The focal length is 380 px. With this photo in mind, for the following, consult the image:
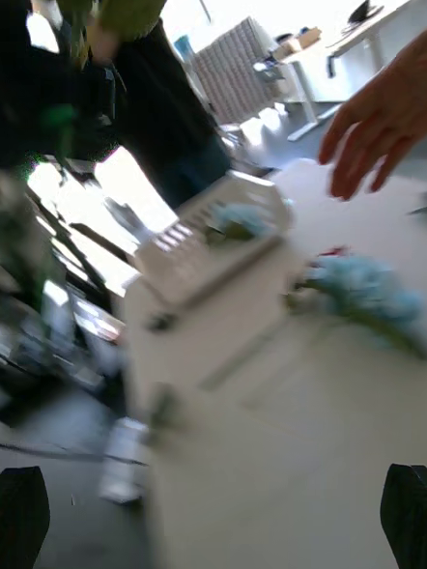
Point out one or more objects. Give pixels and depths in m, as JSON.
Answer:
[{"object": "pale blue flower", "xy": [364, 289], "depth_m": 0.521}]

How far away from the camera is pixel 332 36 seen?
104.30 inches

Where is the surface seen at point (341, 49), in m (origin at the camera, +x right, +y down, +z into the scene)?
(0.769, -1.414, 2.298)

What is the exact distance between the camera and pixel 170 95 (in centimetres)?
131.1

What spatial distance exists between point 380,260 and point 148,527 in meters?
1.31

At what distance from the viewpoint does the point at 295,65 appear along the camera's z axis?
11.298 feet

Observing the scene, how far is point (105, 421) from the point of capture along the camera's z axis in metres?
2.02

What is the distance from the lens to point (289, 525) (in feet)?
1.38

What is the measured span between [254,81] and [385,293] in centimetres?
460.2

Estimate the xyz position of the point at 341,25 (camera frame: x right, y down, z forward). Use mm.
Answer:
(963, -1952, 2878)

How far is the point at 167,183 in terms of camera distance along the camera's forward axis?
1488 mm

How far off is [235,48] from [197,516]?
15.651 ft

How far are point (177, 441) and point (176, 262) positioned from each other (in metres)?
0.56

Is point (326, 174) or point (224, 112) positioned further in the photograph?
point (224, 112)

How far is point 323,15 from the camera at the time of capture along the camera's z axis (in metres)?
3.12

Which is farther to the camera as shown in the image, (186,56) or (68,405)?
(186,56)

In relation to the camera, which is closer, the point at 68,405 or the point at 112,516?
the point at 112,516

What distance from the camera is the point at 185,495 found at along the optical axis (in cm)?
51.5
